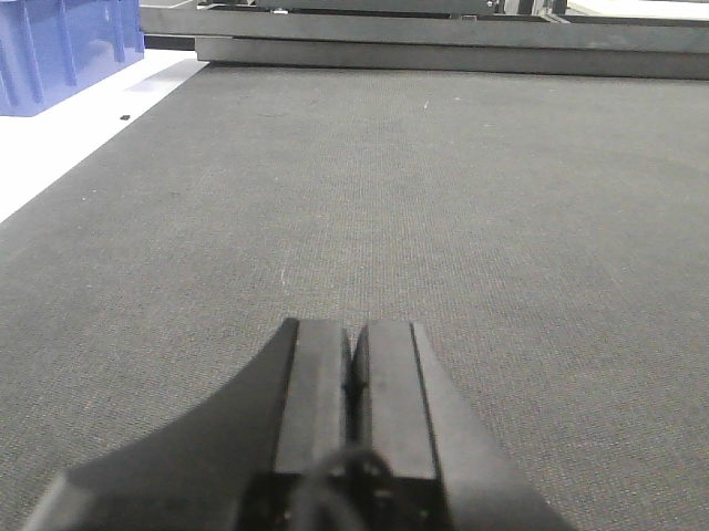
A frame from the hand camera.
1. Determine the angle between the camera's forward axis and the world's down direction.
58°
